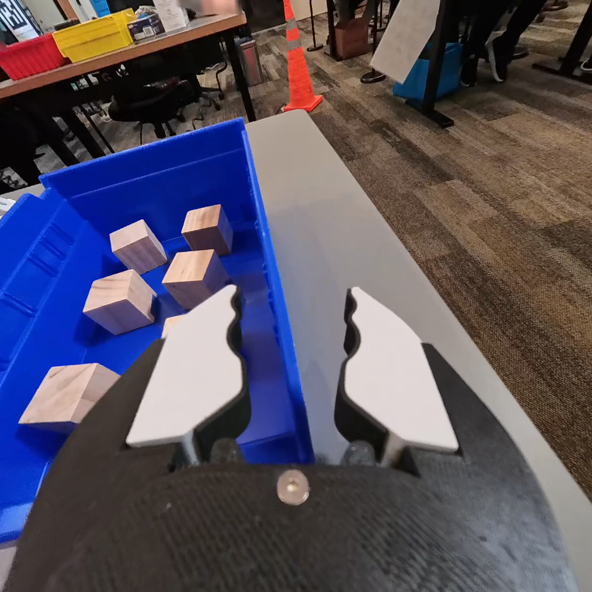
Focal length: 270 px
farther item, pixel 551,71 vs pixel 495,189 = Pixel 551,71
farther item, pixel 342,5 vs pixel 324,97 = Pixel 342,5
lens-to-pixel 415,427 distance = 6 centimeters
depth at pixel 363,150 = 186 centimeters
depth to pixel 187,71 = 138 centimeters
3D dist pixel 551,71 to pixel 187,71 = 262 centimeters
